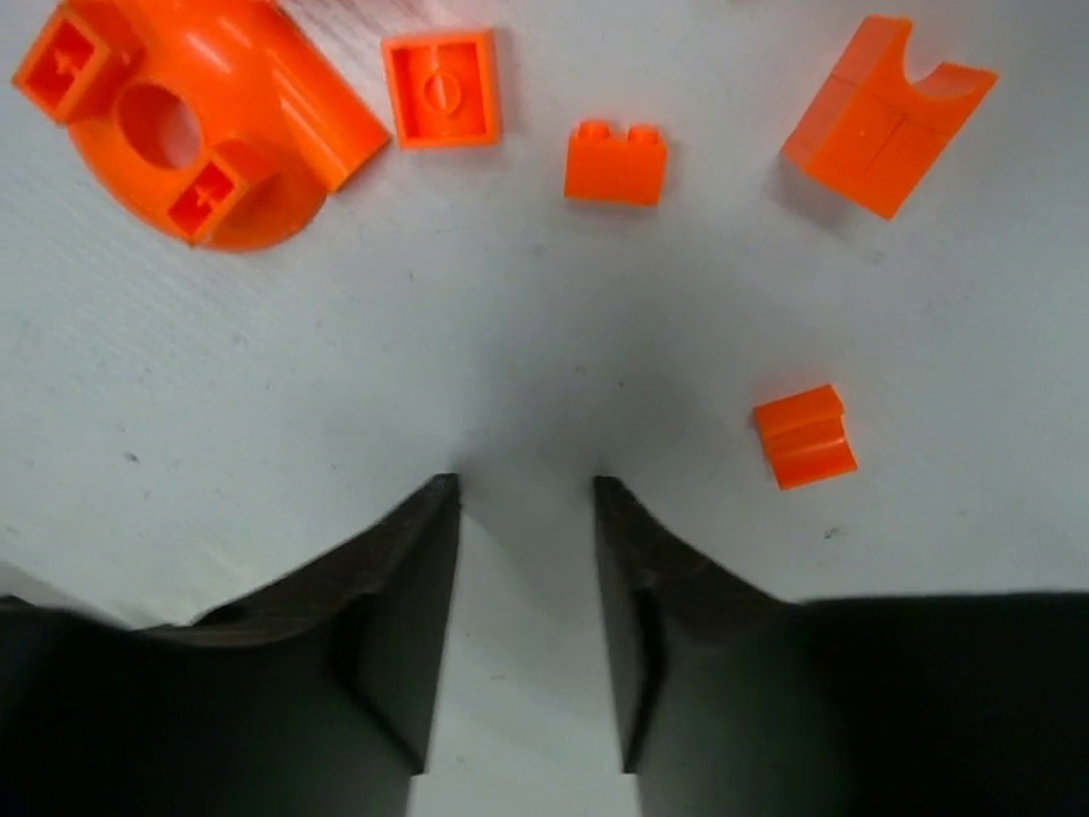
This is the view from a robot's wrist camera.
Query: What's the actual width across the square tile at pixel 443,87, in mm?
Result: Approx. 16 millimeters
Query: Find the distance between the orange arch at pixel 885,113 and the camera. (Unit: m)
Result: Approx. 0.092 meters
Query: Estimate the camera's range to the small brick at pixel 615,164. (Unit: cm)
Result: Approx. 10.6 centimeters
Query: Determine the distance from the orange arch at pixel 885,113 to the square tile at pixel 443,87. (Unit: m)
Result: Approx. 0.065 meters
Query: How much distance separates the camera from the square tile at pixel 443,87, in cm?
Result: Approx. 10.2 centimeters
